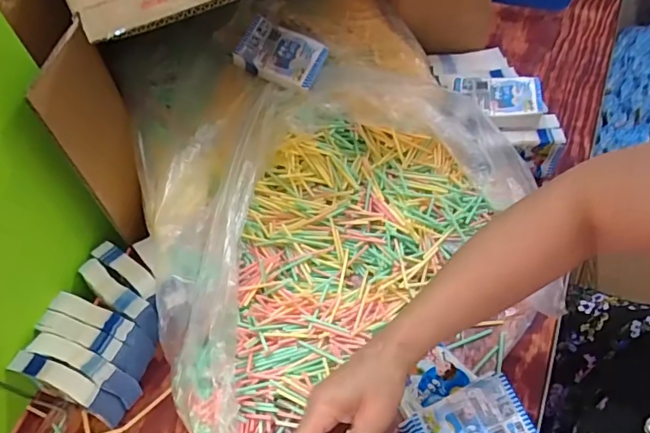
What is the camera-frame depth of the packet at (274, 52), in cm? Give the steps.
Opposite edges: (241, 37), (318, 74)
True size parallel to the image plane ≈ 11.1 cm
Apparent size = √((318 - 241)² + (74 - 37)²) = 85 px
Focal length ≈ 490 px
Depth = focal length × true size / apparent size = 490 × 11.1 / 85 = 64.0 cm
